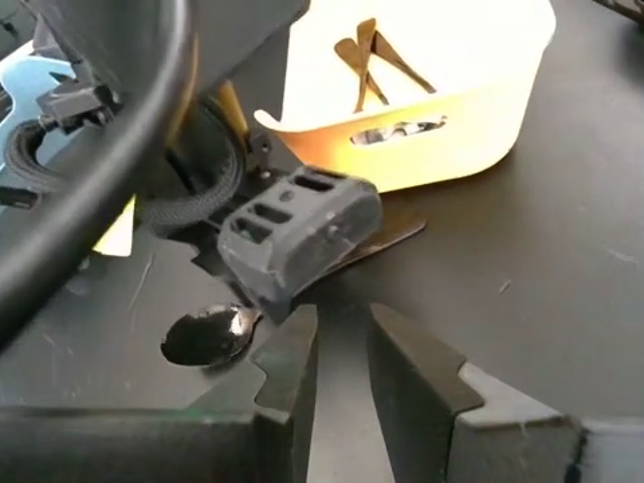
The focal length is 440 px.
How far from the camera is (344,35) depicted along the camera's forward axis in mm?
348

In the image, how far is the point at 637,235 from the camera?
218 millimetres

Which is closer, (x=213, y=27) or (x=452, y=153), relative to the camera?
(x=213, y=27)

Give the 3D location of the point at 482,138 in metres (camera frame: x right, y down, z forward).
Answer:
(0.083, -0.053, 0.231)

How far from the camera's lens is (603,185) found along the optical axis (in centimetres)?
23.6

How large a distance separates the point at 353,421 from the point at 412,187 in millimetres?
144

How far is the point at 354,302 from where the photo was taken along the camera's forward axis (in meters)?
0.25

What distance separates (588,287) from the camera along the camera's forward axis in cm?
21.4

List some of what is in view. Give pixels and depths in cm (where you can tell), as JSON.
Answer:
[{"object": "spoon", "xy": [204, 337], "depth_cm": 26.9}, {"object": "yellow bin", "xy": [416, 94]}]

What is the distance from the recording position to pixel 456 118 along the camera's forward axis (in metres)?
0.21

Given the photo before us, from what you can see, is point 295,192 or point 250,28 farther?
point 295,192

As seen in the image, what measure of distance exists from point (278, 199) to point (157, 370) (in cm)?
16.5

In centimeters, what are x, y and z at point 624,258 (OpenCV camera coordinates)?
(14.5, 0.8, 21.5)

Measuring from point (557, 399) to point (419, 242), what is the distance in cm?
10.3

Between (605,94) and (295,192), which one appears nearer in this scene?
(295,192)

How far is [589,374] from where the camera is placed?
0.642 feet

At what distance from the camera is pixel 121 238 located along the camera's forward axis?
0.18 meters
